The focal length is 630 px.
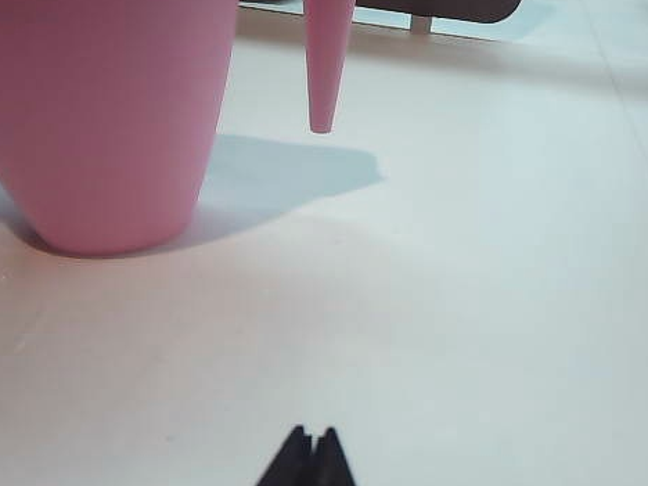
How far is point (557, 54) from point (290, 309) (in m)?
0.488

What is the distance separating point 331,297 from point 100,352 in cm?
11.1

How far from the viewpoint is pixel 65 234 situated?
1.112ft

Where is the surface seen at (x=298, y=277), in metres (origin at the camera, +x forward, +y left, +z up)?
(0.341, 0.014, -0.018)

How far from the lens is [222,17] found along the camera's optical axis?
288mm

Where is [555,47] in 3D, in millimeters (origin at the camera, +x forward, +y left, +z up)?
(670, -256, 216)

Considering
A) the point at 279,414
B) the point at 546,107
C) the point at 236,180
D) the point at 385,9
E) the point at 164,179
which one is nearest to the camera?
the point at 279,414

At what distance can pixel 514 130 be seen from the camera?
1.639 feet

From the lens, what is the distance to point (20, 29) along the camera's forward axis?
0.838 feet

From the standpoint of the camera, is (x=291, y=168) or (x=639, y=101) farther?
(x=639, y=101)

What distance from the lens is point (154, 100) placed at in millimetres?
291

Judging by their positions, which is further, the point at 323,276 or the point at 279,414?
the point at 323,276

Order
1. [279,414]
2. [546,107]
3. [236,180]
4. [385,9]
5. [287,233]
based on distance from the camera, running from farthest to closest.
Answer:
[385,9]
[546,107]
[236,180]
[287,233]
[279,414]

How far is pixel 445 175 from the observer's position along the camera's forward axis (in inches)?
17.16

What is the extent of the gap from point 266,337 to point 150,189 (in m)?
0.096

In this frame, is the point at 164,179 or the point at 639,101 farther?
the point at 639,101

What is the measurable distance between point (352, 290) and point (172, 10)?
0.526ft

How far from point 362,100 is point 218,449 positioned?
0.349 metres

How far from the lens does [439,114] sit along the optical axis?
0.516 m

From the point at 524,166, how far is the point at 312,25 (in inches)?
8.10

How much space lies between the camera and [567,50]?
2.192 feet

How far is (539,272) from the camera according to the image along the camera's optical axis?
0.353 meters

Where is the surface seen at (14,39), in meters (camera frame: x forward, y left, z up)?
(0.258, 0.122, 0.081)
